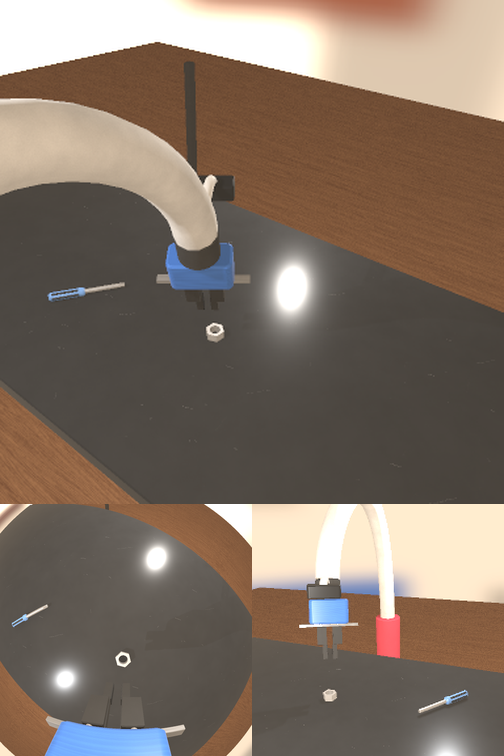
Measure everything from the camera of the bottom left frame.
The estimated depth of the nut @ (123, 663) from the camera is 21.5 centimeters.
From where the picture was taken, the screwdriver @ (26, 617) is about 21.1 centimeters away.
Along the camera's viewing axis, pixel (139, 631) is 23.3 centimeters out.
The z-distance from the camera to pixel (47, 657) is 21.9 centimeters.
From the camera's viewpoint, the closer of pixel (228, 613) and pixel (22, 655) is pixel (22, 655).
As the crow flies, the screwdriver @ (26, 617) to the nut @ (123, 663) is 24.6 centimeters.
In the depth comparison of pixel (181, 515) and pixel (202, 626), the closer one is pixel (202, 626).
